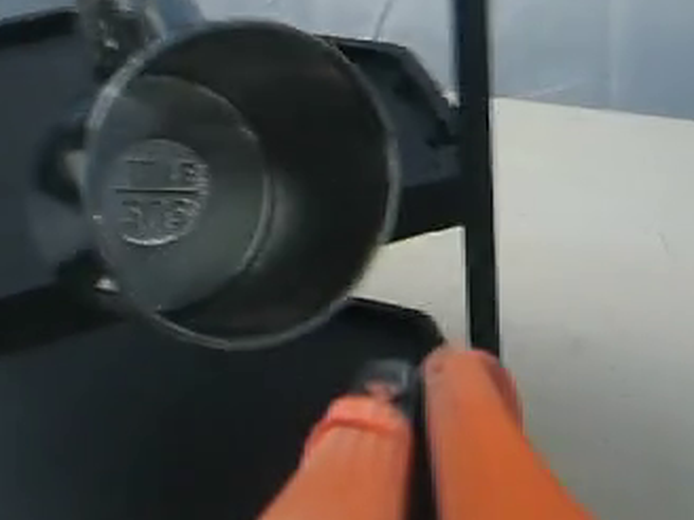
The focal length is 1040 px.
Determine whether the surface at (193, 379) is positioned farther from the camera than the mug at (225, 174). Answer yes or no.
Yes.
